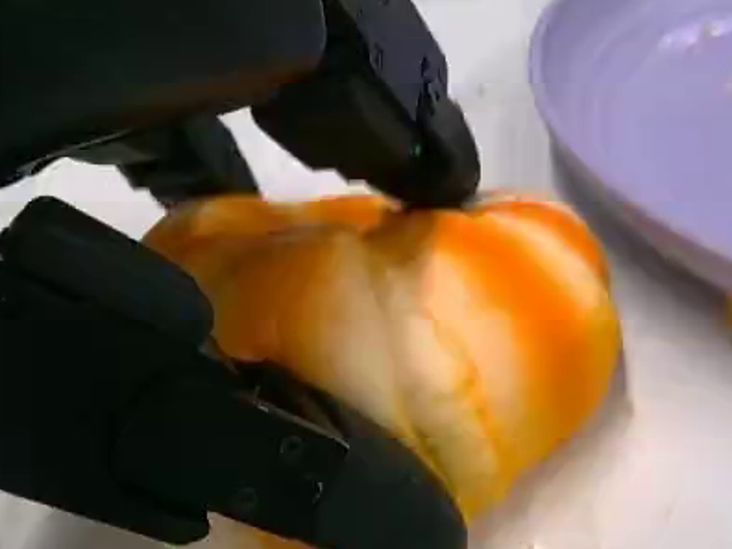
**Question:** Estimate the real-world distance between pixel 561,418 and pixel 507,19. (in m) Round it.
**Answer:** 0.19 meters

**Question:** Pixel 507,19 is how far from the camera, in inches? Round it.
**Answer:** 11 inches

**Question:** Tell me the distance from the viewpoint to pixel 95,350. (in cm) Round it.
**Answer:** 8 centimeters

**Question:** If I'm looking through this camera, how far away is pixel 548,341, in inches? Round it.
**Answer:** 5 inches

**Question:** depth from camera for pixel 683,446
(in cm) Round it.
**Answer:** 14 centimeters

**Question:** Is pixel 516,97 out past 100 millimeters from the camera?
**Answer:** yes

